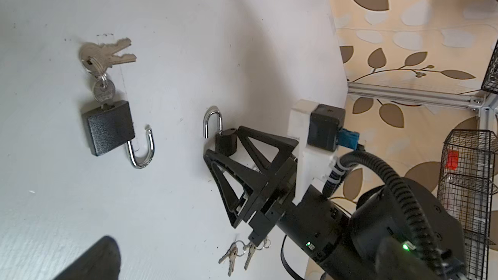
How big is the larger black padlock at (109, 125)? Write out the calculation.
Real span ≈ 3.0 cm
Edges: (104, 105), (116, 147)
Span in pixels = √((116 − 104)² + (147 − 105)²) = 44 px
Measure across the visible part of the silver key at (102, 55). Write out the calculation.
Real span ≈ 3.8 cm
Edges: (82, 64), (131, 43)
Span in pixels = √((131 − 82)² + (64 − 43)²) = 53 px
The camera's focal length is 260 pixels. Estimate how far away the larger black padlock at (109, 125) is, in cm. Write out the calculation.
Depth = focal length × real span / span in pixels = 260 × 3.0 / 44 = 17.7 cm
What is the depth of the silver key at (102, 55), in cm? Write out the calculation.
Depth = focal length × real span / span in pixels = 260 × 3.8 / 53 = 18.6 cm
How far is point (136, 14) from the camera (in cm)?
20.0
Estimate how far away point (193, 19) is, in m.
0.251
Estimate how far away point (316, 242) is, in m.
0.259
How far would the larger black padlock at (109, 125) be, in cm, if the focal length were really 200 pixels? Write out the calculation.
Depth = focal length × real span / span in pixels = 200 × 3.0 / 44 = 13.6 cm
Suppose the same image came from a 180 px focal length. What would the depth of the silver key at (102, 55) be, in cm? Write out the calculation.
Depth = focal length × real span / span in pixels = 180 × 3.8 / 53 = 12.9 cm
